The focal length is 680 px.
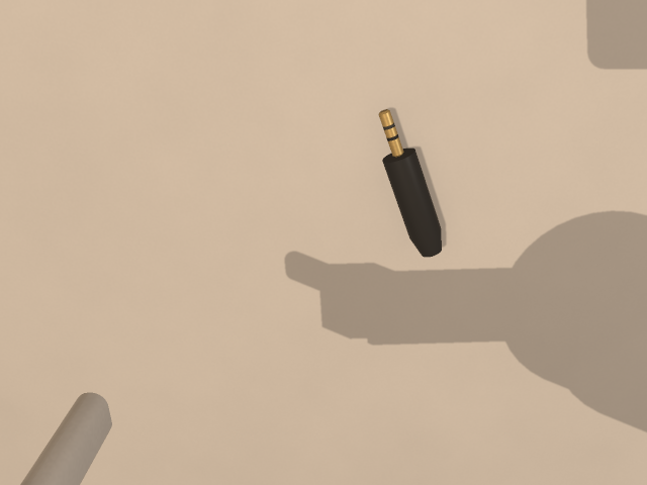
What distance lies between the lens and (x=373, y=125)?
203mm

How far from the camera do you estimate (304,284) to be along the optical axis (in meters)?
0.225

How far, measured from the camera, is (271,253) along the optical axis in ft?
0.725

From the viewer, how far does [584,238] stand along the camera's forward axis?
21.4 cm

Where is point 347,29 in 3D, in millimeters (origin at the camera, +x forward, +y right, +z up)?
(192, 7, 60)

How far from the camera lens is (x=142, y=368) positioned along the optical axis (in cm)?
24.1

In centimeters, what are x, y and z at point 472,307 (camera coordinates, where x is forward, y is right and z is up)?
(22.6, 5.0, -2.2)

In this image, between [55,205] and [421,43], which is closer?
[421,43]

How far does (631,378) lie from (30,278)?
0.207 m

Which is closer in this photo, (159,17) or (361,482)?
(159,17)

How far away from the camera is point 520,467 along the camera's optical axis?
253 millimetres

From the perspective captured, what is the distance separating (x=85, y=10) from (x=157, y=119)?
0.114ft

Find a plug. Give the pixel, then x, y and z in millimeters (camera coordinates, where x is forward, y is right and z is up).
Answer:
[410, 192], at (200, 26, 15)

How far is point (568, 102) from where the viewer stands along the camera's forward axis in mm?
197

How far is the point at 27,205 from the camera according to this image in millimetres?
218

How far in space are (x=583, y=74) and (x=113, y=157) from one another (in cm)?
14.2

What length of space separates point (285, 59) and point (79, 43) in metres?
0.058
